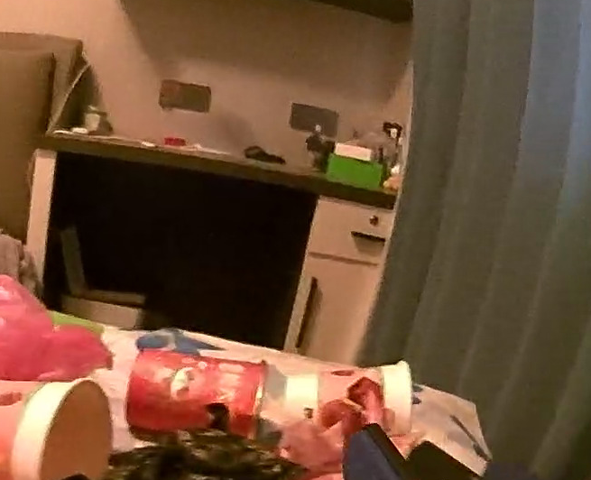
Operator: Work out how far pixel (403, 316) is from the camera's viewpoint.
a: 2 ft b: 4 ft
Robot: b
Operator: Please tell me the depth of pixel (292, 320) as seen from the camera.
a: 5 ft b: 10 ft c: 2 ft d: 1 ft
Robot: a
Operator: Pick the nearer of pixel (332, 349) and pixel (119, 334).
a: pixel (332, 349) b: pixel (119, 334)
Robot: b
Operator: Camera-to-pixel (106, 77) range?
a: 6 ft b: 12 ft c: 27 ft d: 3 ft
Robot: a
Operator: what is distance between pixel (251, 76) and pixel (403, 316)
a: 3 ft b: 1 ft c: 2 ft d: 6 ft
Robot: a
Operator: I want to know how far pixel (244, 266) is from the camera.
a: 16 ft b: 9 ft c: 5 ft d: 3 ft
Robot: c
